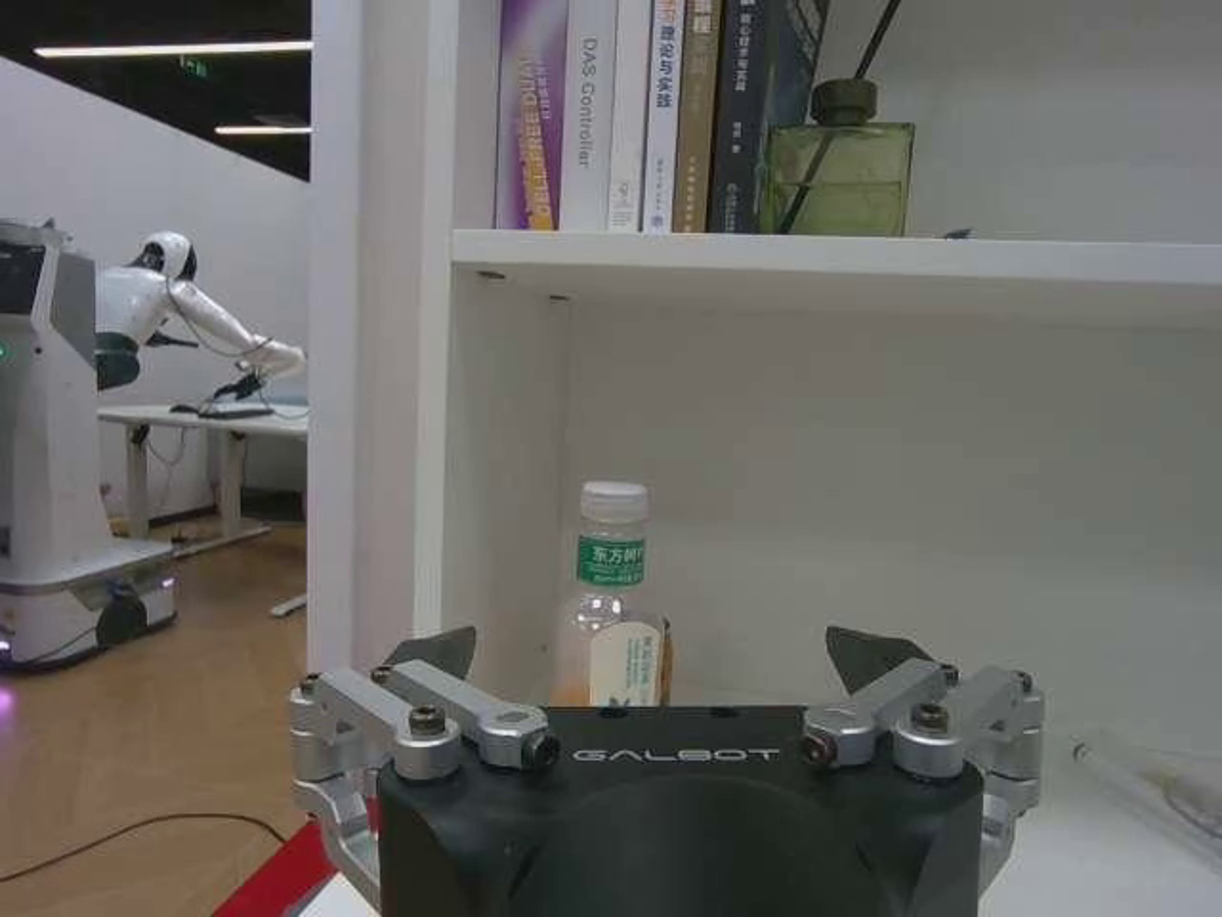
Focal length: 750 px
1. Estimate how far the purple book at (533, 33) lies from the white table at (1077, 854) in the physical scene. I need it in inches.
23.4 in
